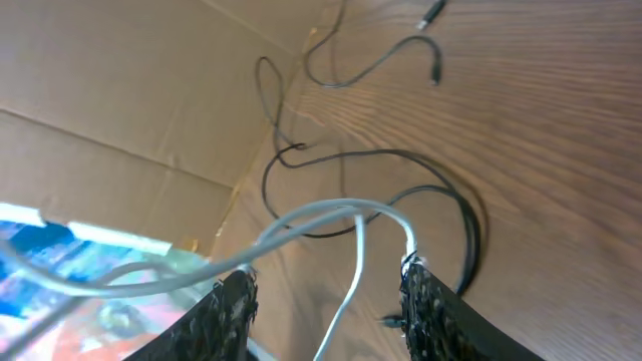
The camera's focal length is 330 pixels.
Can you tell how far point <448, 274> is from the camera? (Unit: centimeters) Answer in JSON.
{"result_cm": 30.0}
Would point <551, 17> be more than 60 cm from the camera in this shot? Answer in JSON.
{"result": false}
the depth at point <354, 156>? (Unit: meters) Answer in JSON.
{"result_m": 0.489}
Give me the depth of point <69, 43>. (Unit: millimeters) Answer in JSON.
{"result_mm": 638}
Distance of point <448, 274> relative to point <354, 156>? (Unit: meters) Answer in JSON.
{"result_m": 0.234}
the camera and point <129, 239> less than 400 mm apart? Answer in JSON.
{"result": false}
